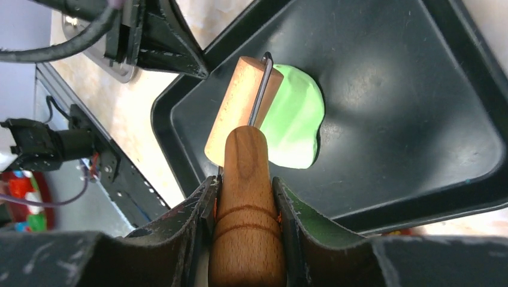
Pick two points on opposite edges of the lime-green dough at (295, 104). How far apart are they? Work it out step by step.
Physical size ≈ 10.3 cm
Endpoints: (283, 166), (302, 71)
Apparent size = √((302 − 283)² + (166 − 71)²) = 97 px
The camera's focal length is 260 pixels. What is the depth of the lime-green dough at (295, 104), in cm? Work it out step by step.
Distance from the camera = focal length × physical size ÷ apparent size = 260 × 10.3 ÷ 97 = 27.6 cm
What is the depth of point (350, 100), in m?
0.240
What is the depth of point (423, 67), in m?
0.203
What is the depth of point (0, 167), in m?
0.398
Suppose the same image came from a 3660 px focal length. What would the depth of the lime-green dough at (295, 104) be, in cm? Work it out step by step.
Distance from the camera = focal length × physical size ÷ apparent size = 3660 × 10.3 ÷ 97 = 388.6 cm
